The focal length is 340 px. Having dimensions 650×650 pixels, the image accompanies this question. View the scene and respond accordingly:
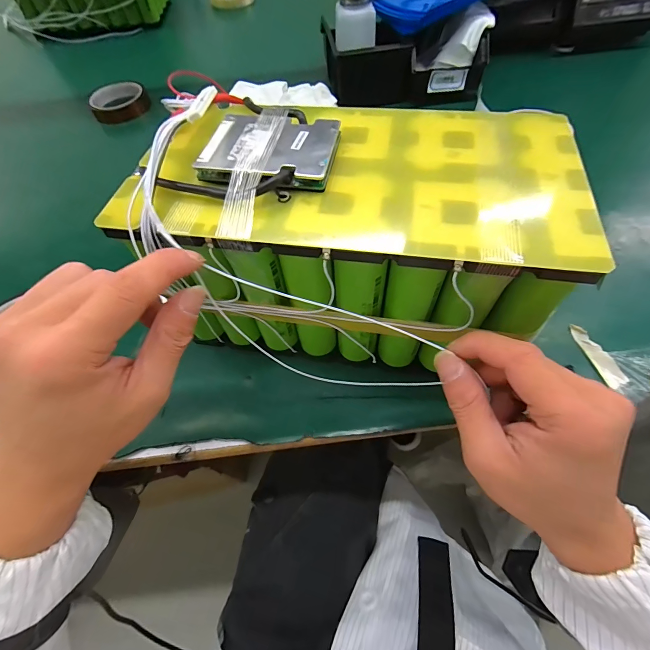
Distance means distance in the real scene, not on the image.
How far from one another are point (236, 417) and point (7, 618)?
0.516 feet

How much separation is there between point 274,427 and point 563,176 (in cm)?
25.6

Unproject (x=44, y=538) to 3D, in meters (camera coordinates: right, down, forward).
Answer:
(-0.142, 0.108, 0.173)

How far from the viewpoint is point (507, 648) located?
319 mm

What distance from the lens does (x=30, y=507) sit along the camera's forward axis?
16.6cm

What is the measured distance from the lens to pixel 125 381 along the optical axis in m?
0.172

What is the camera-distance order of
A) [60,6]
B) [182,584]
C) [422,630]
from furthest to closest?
[182,584]
[60,6]
[422,630]

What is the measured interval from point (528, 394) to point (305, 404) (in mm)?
167

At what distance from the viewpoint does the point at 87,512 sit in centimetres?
20.6

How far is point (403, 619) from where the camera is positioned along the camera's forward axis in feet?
1.036

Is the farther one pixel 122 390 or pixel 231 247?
pixel 231 247

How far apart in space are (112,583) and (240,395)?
0.959m

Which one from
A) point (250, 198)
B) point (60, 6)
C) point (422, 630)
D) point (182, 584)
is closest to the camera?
point (250, 198)

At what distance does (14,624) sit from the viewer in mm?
163

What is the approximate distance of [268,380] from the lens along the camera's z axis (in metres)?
0.292

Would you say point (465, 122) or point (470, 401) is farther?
point (465, 122)

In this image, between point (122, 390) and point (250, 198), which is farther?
point (250, 198)

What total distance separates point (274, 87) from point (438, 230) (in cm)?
46.2

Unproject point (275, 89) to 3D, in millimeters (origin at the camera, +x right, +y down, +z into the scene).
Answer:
(-73, -347, 505)

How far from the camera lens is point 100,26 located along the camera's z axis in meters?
0.703

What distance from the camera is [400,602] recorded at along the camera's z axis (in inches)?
12.90

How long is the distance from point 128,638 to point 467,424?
108.6cm

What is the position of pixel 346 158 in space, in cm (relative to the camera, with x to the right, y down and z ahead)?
(1.4, -10.5, 21.7)
